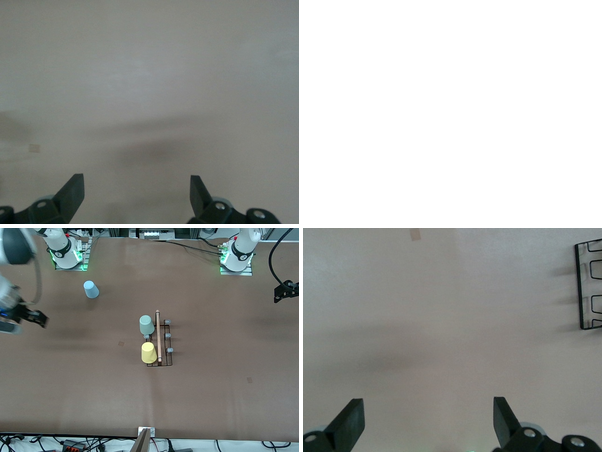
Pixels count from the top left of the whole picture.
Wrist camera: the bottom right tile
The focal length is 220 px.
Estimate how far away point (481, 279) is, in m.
0.567
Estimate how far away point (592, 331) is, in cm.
59.0
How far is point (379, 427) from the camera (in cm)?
64.2
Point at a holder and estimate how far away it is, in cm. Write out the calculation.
Position in the image: (600, 282)
Endpoints: (598, 239), (598, 327)
Size in the image = 327 - 239 = 88 px
Real size: about 22.8 cm
Depth = focal length * real size / size in the image = 220 * 22.8 / 88 = 57.0 cm
